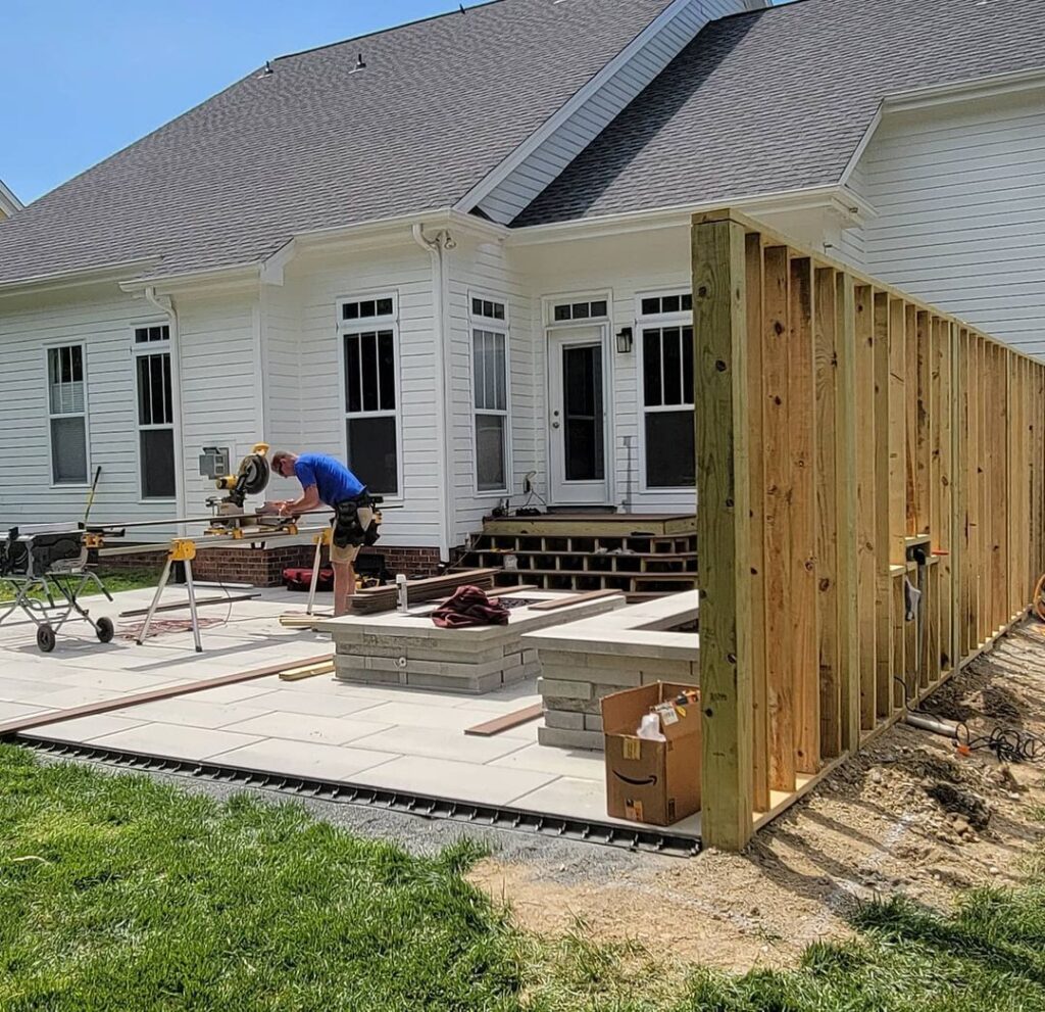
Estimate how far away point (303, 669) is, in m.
7.773
